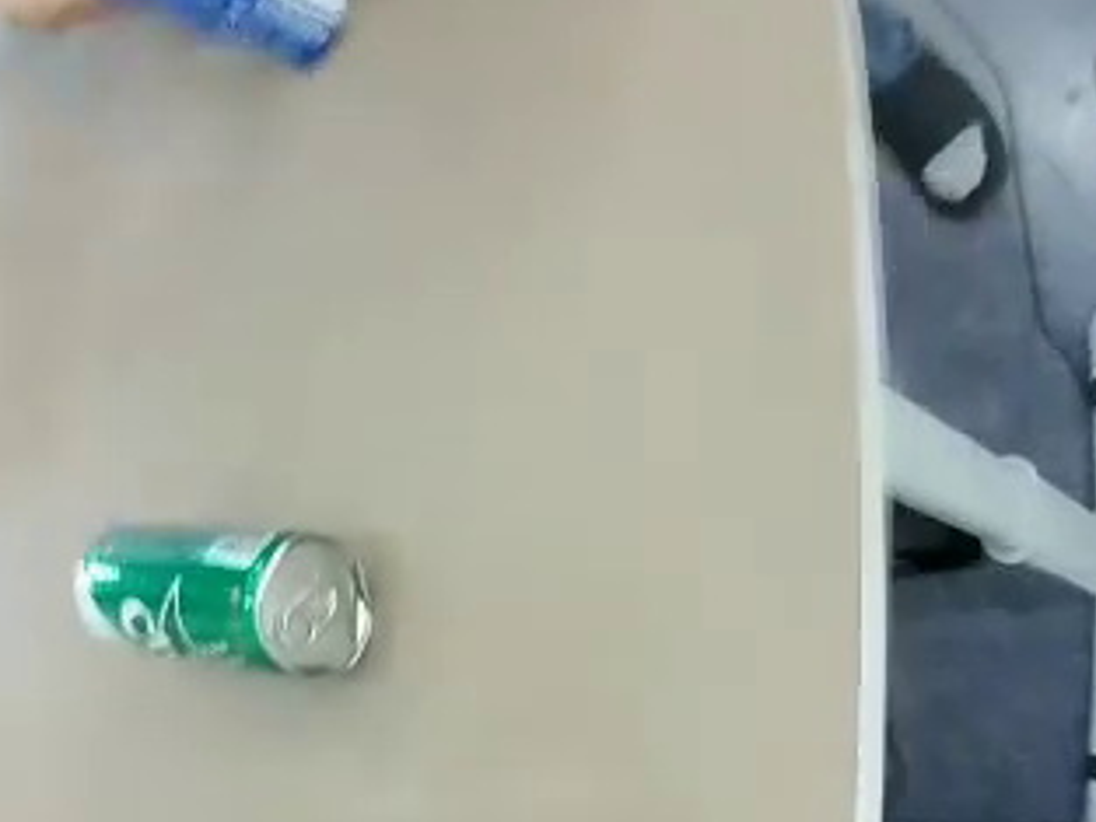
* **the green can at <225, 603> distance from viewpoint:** 41.6 cm
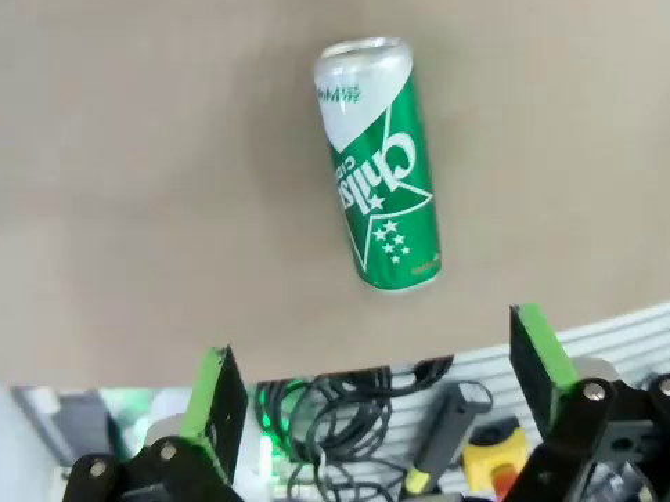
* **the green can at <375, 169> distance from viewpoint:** 24.2 cm
